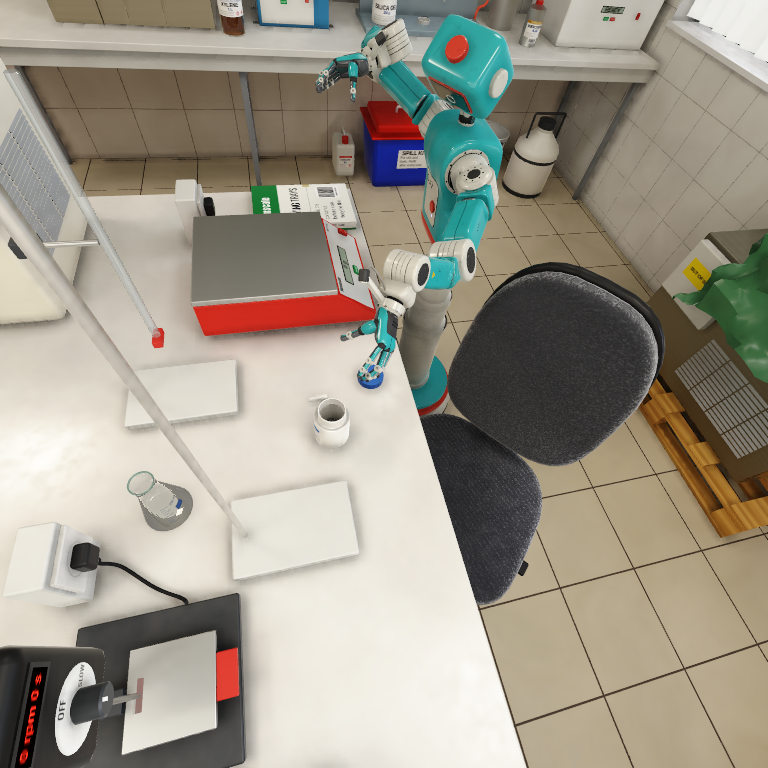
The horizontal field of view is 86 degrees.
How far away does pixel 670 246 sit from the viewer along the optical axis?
2398mm

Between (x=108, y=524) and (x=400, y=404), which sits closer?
(x=108, y=524)

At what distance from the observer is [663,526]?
1.721 metres

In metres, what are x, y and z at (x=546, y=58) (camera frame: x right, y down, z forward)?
(0.860, -1.723, 2.168)

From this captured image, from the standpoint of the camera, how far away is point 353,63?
2.759 ft

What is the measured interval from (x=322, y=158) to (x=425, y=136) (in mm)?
2296

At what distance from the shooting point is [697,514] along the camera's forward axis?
5.797 feet

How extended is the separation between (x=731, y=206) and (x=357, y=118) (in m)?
2.291

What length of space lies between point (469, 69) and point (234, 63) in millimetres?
1676

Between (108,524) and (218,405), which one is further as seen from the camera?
(218,405)

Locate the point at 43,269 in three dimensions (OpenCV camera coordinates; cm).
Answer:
(-18.2, -6.1, 21.9)

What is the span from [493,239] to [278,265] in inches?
81.38

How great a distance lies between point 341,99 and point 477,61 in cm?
240.0

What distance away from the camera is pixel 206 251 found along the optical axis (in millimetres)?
968

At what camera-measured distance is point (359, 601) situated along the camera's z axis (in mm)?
713

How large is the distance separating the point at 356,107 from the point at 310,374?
260.7 centimetres

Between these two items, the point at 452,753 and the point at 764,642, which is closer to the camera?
the point at 452,753

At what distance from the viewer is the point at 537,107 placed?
120.53 inches

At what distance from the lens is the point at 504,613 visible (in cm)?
147.7

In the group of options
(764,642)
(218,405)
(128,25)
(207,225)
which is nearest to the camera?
(218,405)

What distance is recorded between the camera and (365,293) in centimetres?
105.3

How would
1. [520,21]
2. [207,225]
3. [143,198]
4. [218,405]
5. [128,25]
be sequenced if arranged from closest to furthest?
[218,405], [207,225], [143,198], [128,25], [520,21]

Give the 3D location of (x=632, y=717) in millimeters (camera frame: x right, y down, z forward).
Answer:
(818, 1098, 1349)
